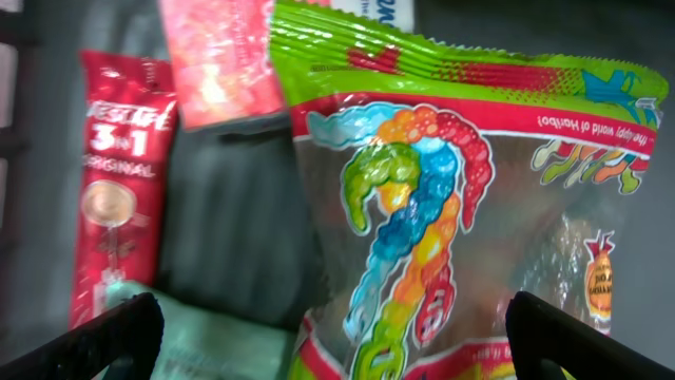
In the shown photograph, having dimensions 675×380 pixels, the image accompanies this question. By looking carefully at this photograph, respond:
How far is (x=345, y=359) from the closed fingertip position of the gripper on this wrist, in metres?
0.01

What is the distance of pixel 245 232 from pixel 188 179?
1.17 inches

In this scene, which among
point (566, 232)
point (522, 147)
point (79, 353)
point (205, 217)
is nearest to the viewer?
point (79, 353)

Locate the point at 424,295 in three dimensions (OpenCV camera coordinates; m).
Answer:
(0.022, 0.026, 0.086)

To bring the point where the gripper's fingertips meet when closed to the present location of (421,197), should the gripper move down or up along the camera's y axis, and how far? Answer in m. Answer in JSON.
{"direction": "up", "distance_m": 0.032}

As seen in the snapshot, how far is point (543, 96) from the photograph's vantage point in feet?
0.32

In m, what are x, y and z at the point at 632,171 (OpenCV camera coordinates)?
(0.099, -0.006, 0.114)

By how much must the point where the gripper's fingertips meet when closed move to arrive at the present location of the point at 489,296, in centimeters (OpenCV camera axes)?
(4.7, -0.2, 0.8)

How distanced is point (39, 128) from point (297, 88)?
96 mm

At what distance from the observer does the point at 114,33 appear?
0.12 meters

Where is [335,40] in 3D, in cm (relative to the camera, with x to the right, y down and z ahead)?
(-0.1, -4.1, 9.3)

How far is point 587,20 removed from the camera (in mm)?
124

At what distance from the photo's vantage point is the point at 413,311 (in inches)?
3.40

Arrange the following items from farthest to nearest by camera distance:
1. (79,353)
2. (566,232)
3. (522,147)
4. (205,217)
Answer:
(205,217), (566,232), (522,147), (79,353)

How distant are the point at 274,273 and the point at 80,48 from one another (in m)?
0.11

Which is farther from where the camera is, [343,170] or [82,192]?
[82,192]

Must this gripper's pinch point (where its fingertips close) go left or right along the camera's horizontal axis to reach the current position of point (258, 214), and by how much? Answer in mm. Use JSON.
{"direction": "left", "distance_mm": 30}

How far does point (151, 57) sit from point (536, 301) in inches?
5.71

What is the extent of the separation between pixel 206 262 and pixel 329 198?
0.244 feet

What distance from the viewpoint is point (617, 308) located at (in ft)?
0.48

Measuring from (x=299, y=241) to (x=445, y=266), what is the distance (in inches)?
2.60

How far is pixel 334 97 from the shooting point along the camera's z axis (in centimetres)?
8.5

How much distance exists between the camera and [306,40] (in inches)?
3.67

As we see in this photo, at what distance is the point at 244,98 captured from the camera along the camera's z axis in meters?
0.10

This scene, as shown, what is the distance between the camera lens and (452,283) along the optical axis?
91 millimetres

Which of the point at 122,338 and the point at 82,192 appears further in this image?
the point at 82,192
